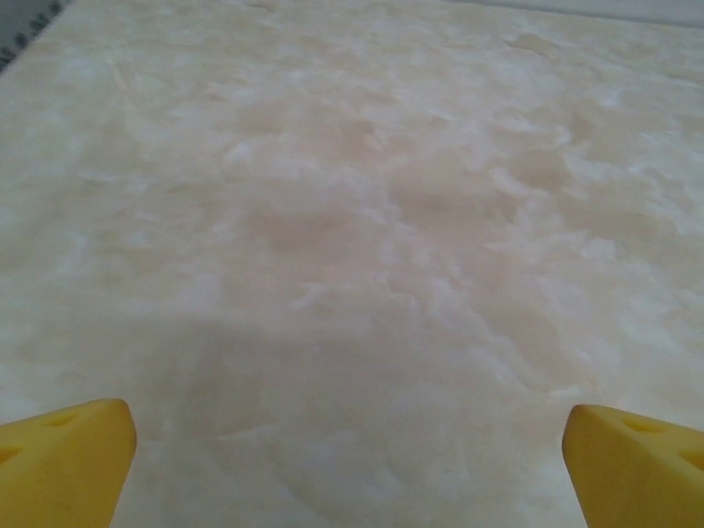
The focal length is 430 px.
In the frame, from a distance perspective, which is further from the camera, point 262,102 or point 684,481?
point 262,102

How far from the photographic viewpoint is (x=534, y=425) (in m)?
0.172

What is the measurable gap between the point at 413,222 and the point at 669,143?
18.7cm

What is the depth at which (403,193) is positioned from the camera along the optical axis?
0.788 ft

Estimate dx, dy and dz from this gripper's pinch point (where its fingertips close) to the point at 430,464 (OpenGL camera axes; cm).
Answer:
(3.2, -4.0, -6.9)

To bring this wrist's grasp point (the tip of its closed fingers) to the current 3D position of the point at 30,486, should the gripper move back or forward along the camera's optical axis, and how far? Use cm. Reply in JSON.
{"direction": "back", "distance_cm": 2.8}

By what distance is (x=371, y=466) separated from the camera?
161mm

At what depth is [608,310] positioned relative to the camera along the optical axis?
20.3cm

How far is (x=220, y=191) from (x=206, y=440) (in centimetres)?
12.9

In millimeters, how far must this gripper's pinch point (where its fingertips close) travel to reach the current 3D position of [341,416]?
81

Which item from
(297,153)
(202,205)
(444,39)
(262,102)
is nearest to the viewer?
(202,205)

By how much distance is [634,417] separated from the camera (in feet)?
0.276

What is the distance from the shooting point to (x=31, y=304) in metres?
0.192

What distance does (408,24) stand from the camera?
13.49 inches

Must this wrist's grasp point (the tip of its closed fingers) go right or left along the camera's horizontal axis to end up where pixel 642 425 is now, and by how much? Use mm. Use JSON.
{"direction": "right", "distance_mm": 55}

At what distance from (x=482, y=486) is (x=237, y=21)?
0.352 m

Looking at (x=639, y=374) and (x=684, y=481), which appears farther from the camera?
(x=639, y=374)

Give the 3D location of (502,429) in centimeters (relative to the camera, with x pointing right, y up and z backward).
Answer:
(6.2, -6.4, -17.1)

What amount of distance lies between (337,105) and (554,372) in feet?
0.666

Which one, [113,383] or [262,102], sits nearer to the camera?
[113,383]

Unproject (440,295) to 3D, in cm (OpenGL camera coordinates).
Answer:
(4.5, -1.3, -20.4)

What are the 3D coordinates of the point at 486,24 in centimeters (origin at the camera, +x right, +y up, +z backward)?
(11.6, 19.8, -34.9)

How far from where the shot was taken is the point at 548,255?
0.723ft

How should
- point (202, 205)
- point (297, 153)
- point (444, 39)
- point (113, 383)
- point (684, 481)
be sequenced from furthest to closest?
point (444, 39), point (297, 153), point (202, 205), point (113, 383), point (684, 481)

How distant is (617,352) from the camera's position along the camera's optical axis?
0.628 feet

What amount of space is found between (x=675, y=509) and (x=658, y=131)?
0.970ft

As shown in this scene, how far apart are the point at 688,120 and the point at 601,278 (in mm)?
166
